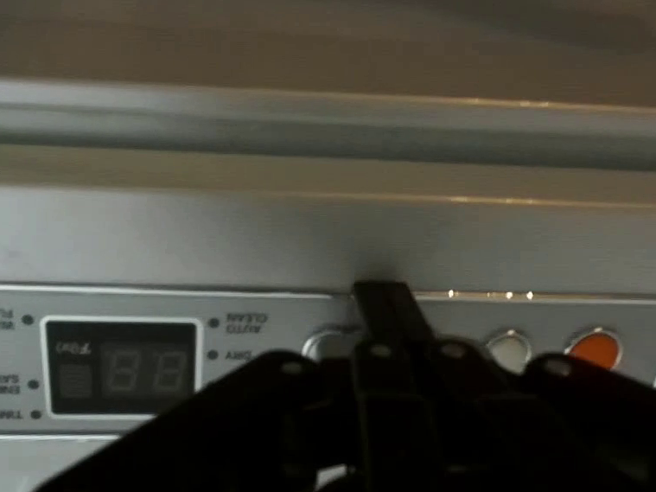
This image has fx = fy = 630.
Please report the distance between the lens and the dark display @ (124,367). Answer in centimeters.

16.9

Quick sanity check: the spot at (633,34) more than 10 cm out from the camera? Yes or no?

Yes

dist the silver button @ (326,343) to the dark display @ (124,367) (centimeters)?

5.6

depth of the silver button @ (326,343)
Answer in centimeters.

17.6

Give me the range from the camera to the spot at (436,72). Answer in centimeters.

17.8

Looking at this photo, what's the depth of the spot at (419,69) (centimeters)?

17.8

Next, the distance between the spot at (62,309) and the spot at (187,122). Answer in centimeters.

5.9

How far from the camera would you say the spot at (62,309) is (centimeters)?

15.9

